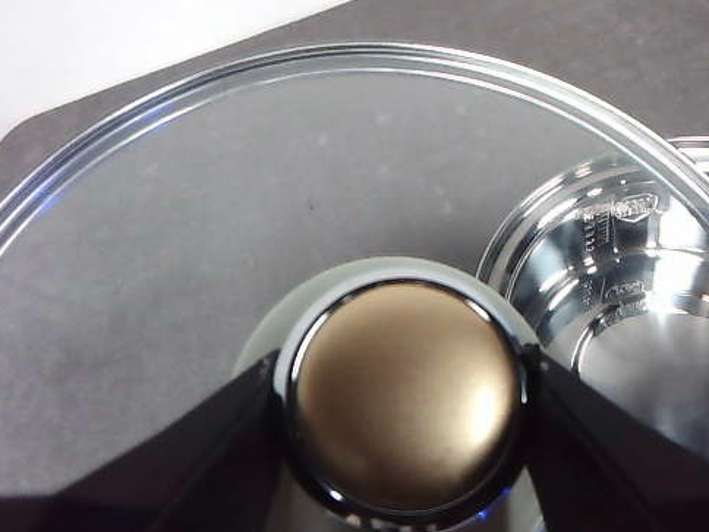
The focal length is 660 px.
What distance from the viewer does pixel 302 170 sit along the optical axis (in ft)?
2.200

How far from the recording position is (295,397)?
0.110 metres

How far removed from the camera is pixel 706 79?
0.588m

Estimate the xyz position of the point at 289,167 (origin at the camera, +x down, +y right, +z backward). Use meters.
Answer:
(-0.100, -0.066, -0.677)

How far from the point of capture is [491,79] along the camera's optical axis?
183 mm

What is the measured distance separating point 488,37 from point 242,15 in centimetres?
29.7

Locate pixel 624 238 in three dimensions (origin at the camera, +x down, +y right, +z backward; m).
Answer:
(-0.017, 0.170, -0.407)

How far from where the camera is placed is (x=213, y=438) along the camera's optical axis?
0.095 m

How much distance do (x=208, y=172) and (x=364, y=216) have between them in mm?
194

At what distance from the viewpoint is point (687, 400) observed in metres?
0.400

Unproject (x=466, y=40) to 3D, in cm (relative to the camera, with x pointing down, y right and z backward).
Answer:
(-24.8, 12.3, -71.4)

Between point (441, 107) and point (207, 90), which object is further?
point (441, 107)

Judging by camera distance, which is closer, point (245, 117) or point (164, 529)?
point (164, 529)

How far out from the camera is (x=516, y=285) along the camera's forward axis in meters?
0.389

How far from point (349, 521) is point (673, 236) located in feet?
1.171

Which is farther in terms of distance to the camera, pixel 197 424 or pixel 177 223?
pixel 177 223

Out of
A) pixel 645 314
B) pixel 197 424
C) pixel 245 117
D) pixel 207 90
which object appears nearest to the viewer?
pixel 197 424

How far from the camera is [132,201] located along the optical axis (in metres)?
0.716

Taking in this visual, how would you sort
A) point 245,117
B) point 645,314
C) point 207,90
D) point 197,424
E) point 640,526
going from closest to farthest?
point 640,526 < point 197,424 < point 207,90 < point 645,314 < point 245,117

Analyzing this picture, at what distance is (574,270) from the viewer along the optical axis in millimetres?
415

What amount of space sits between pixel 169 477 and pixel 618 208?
364 millimetres

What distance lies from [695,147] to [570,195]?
0.079 meters

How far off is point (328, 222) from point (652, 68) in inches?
13.53
